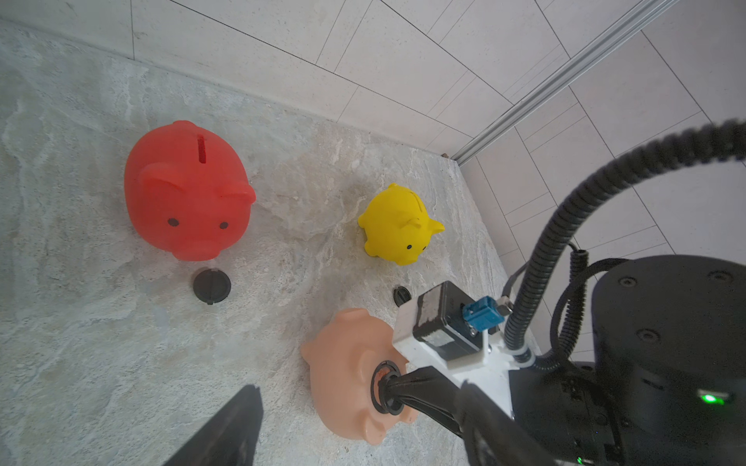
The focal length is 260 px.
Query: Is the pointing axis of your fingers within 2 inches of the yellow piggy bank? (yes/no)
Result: No.
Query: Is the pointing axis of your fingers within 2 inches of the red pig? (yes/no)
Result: No.
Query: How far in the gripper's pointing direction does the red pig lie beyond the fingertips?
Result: Still 5.7 inches.
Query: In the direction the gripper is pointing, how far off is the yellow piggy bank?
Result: Close to 11.5 inches.
